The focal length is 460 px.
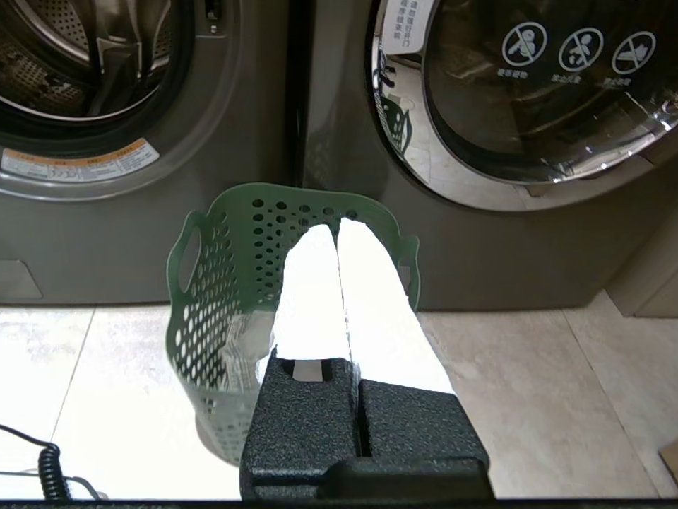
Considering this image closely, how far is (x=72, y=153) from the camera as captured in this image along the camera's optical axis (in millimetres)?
704

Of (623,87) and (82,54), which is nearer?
(623,87)

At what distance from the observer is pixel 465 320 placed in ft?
3.424

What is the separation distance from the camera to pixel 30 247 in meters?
0.780

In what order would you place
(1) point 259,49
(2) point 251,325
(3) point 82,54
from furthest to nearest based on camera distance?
(3) point 82,54 → (2) point 251,325 → (1) point 259,49

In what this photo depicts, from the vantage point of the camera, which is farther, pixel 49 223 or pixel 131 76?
pixel 131 76

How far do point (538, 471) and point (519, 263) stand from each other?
1.247ft

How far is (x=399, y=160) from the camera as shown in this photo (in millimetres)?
731

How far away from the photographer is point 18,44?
934 mm

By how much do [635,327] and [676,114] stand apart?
55.5cm

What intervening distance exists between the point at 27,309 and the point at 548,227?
3.427ft

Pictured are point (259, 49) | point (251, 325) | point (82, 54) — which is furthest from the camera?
point (82, 54)

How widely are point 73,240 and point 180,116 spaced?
1.033ft

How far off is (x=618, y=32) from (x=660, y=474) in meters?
0.750

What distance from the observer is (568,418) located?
91.4cm

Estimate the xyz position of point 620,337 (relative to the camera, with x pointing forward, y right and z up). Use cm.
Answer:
(107.2, 62.1, -18.4)

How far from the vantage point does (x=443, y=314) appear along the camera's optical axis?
3.443 ft

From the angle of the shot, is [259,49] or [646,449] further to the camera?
[646,449]

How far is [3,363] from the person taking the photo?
0.813m

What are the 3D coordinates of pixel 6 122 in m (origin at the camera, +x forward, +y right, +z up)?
(0.683, -0.533, 0.211)

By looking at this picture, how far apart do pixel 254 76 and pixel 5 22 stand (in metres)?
0.694

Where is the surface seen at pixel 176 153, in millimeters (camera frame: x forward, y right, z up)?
(718, -263, 163)

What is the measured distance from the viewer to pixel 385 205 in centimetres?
81.0
